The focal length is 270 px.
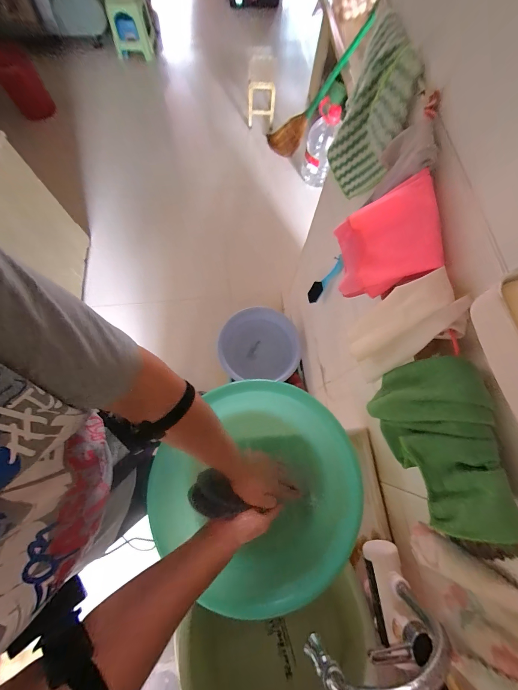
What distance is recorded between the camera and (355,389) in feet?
2.371

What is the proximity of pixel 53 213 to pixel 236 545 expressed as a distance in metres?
1.447

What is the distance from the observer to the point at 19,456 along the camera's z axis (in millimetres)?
223

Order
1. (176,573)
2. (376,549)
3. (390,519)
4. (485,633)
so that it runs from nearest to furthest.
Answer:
1. (485,633)
2. (176,573)
3. (376,549)
4. (390,519)

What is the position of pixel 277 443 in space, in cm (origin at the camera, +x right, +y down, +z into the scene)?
(3.9, 21.1, 57.4)

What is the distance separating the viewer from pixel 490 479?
25.5 centimetres

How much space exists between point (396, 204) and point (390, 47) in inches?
9.69

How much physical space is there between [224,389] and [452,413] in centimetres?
34.0

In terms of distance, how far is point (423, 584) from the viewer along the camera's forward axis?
0.428 meters

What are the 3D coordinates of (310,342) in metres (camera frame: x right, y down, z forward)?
(0.198, -0.011, 1.028)

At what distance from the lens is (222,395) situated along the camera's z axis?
1.631 ft

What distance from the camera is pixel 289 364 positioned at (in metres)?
1.085

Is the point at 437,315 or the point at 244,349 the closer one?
the point at 437,315

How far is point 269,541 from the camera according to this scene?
1.599 feet

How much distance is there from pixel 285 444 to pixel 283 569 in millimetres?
205

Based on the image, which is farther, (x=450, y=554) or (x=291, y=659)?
(x=291, y=659)

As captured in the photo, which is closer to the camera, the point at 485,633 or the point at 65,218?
the point at 485,633

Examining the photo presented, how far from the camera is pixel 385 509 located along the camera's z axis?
539 mm

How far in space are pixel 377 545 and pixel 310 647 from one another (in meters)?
0.198

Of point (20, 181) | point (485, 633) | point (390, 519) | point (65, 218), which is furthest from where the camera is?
point (65, 218)

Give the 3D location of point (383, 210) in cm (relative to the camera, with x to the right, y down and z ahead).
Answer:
(16.5, -17.8, 35.4)

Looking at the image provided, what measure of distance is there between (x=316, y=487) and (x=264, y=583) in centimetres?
17.6

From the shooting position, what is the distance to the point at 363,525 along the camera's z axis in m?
0.546
